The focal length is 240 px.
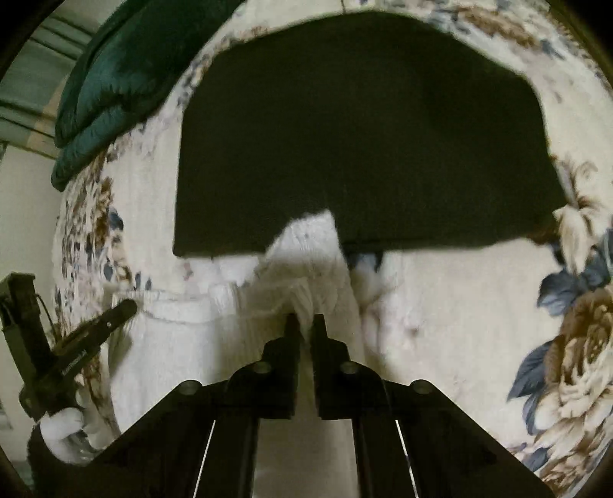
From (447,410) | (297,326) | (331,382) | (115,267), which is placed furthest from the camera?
(115,267)

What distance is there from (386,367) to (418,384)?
65 mm

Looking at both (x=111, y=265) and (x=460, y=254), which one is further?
(x=111, y=265)

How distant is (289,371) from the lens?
8.2 centimetres

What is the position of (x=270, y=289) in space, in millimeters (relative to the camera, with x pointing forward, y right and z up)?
(137, -19, -18)

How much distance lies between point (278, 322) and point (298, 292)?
2.2cm

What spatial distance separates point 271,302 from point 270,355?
0.156ft

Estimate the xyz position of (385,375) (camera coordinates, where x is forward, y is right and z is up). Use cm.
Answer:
(12.8, 5.2, -7.3)

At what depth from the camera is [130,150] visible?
0.816 feet

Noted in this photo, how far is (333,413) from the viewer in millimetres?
63

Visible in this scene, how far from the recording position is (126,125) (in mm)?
283

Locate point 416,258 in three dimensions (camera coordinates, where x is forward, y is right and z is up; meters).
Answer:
(0.130, 0.068, 0.001)

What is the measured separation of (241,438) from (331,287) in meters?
0.091

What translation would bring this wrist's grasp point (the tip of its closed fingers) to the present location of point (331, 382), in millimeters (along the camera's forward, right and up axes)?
(-54, 9, -8)

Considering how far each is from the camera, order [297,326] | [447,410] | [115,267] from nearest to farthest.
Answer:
[447,410] < [297,326] < [115,267]

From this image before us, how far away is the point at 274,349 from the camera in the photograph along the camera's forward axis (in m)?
0.096

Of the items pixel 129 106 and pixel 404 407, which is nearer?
pixel 404 407

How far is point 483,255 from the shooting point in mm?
115

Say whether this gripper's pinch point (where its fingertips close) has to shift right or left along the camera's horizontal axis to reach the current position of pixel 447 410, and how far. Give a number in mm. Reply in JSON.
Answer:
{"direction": "right", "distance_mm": 45}

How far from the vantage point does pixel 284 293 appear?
0.132 meters

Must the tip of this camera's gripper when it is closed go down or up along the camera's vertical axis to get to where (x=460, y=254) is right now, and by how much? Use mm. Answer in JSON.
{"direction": "up", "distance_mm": 40}

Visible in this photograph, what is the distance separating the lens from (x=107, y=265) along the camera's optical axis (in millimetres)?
220

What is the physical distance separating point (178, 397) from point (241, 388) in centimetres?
2.3

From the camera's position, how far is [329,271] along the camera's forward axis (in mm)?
128

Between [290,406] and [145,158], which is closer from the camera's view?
[290,406]

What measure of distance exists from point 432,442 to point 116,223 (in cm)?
34.0

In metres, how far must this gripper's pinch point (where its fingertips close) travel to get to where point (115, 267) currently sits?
0.236
